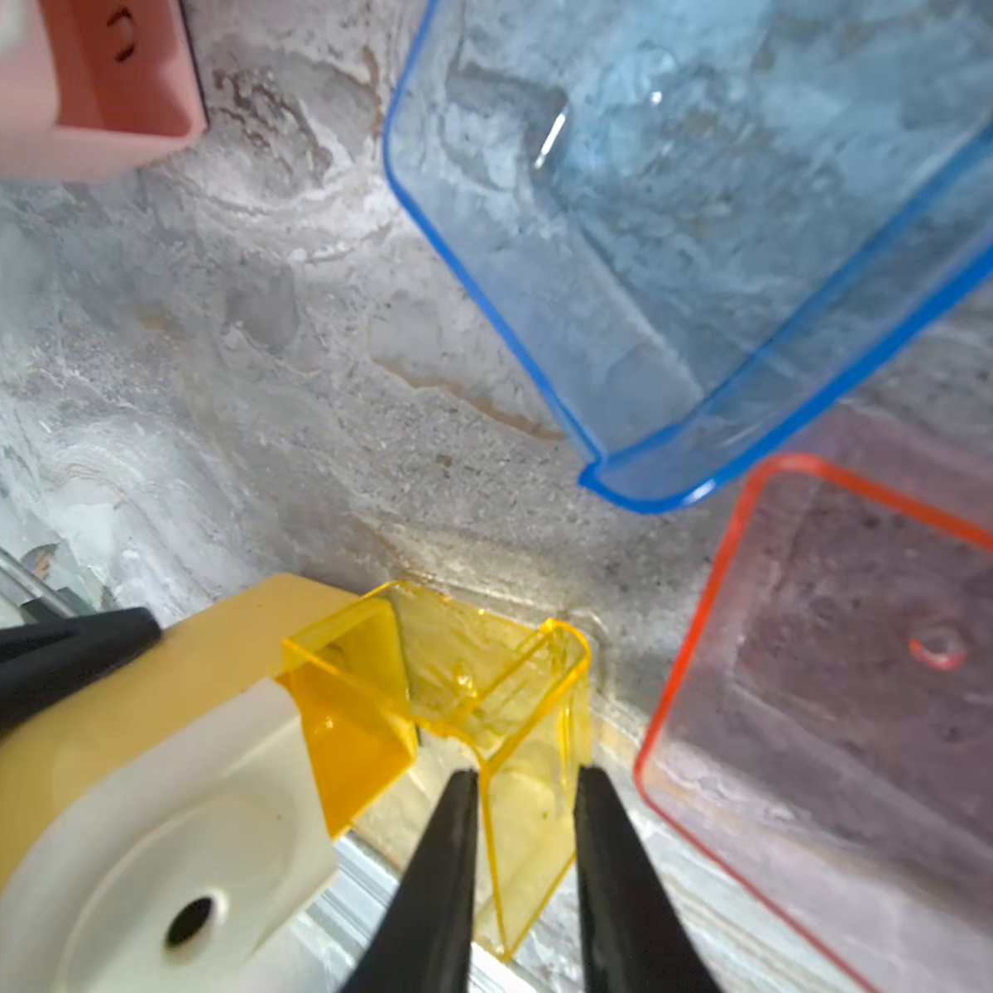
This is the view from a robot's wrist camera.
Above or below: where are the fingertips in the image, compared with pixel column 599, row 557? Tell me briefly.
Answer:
In the image, the fingertips are below pixel column 599, row 557.
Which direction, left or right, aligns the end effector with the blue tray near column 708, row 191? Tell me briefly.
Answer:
Confirmed: right.
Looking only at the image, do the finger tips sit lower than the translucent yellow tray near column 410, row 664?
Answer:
Yes.
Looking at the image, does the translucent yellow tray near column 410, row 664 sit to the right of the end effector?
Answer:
no
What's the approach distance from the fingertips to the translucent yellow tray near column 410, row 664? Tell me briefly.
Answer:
Approximately 36 mm.
